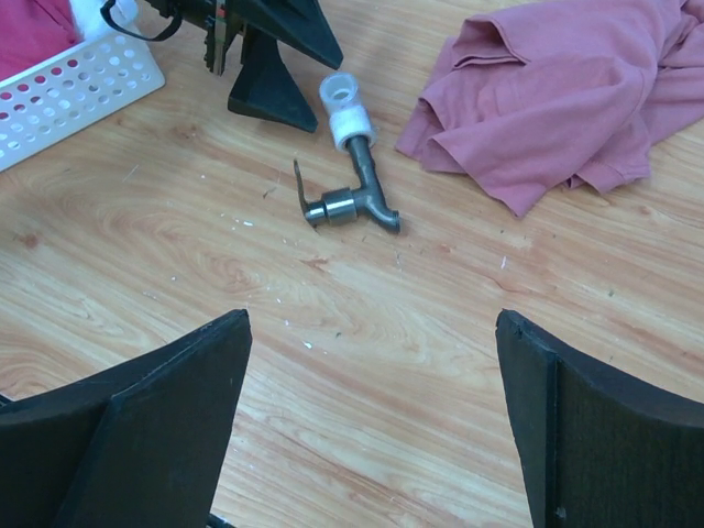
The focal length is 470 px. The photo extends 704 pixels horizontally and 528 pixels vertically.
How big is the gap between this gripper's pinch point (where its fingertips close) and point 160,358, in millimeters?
65

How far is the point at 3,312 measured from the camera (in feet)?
1.387

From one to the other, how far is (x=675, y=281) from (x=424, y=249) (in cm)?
21.2

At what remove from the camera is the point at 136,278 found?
1.384ft

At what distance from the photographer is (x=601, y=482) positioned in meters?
0.074

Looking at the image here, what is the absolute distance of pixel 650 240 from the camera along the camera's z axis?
15.21 inches

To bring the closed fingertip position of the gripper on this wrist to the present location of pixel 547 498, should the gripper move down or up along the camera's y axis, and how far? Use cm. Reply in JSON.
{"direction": "down", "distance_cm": 3.3}

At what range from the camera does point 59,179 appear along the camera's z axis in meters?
0.469

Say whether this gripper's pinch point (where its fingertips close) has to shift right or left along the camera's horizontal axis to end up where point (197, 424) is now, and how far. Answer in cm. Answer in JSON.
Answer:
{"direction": "left", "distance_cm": 4.3}

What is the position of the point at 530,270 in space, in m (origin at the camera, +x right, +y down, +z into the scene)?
(0.151, 0.005, 0.388)

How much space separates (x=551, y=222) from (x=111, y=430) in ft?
1.284

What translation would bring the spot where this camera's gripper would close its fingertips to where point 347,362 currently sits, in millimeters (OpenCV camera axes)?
(-10, 59, 227)

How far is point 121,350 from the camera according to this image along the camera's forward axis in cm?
39.9

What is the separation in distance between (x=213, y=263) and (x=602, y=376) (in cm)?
37.2

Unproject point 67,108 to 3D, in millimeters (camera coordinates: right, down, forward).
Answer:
(-262, -145, 458)

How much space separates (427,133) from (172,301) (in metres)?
0.272

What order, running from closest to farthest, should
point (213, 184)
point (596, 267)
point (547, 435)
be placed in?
1. point (547, 435)
2. point (596, 267)
3. point (213, 184)

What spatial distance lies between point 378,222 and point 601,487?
0.338m

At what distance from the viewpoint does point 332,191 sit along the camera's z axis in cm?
40.6

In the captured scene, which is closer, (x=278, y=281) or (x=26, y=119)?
(x=278, y=281)

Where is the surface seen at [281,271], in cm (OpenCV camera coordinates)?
(-5.9, 0.6, 41.1)

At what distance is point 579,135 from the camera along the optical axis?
1.212 feet

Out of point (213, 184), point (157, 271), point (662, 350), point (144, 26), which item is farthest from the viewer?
point (144, 26)

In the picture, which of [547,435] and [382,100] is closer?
[547,435]

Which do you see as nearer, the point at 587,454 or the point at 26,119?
the point at 587,454

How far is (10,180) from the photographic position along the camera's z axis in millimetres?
474

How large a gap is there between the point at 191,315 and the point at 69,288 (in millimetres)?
113
